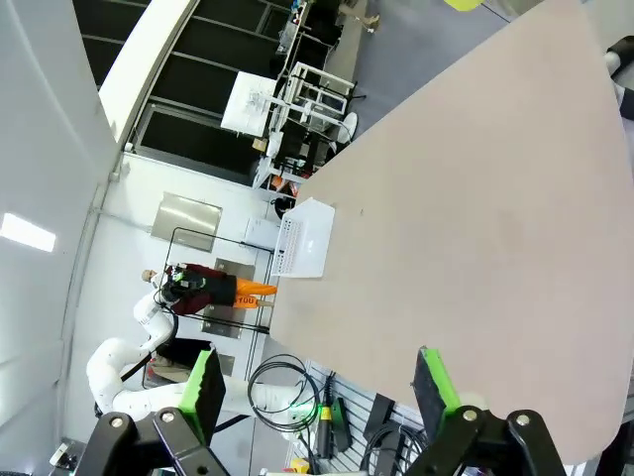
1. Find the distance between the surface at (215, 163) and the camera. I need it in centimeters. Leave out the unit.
440.2
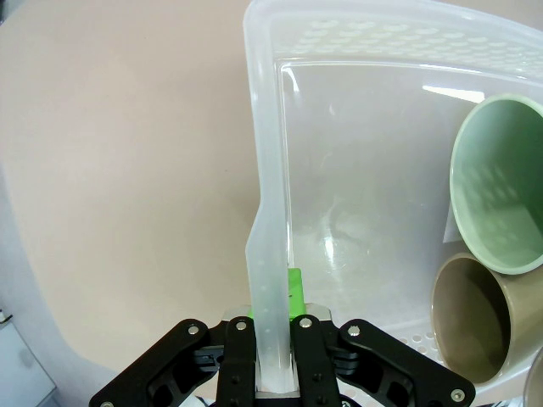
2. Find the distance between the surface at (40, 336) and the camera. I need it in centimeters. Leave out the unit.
48.5
